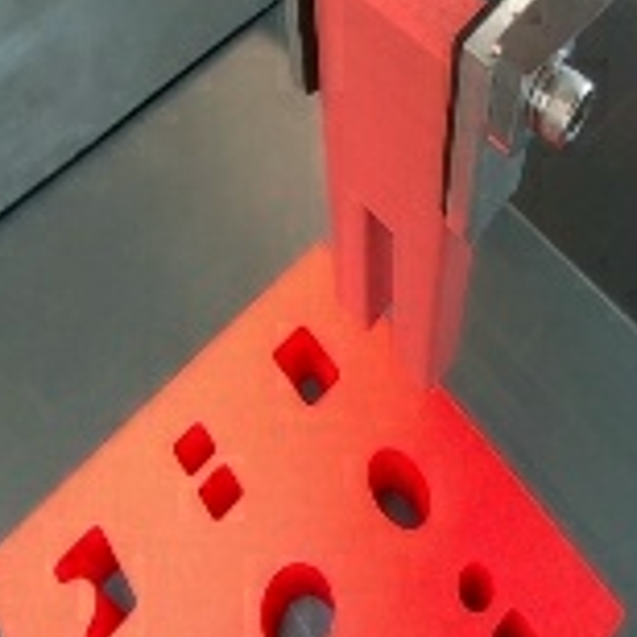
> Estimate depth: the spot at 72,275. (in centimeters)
46.9 centimeters
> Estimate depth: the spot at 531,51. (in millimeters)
101 millimeters
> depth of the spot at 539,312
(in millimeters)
430 millimeters
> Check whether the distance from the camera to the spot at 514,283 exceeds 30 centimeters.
Yes
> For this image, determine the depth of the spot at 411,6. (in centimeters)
11.9 centimeters
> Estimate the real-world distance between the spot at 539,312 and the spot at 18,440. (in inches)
13.5 inches
